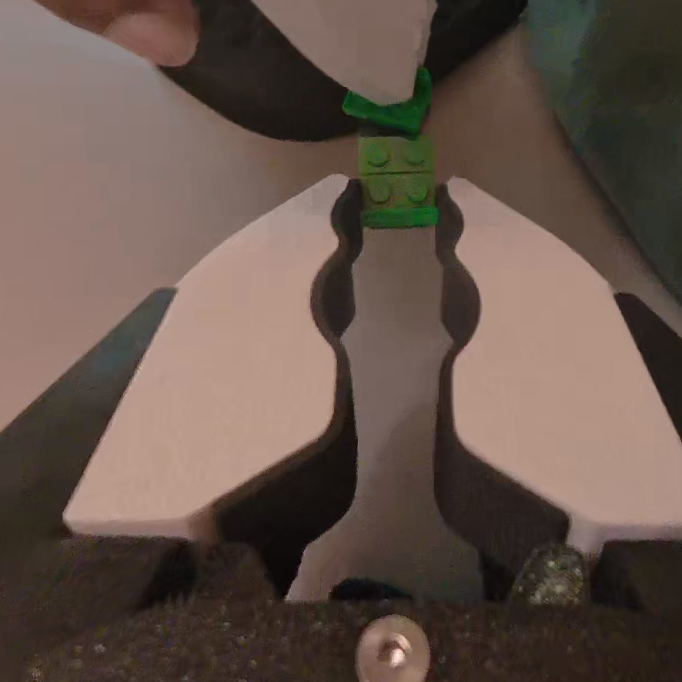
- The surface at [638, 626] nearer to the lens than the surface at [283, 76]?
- yes
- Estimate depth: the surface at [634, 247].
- 8.3in
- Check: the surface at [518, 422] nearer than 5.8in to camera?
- yes
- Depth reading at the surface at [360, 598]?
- 6.5in
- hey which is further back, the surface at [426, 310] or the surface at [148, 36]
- the surface at [426, 310]
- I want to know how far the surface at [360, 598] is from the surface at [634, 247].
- 5.7in
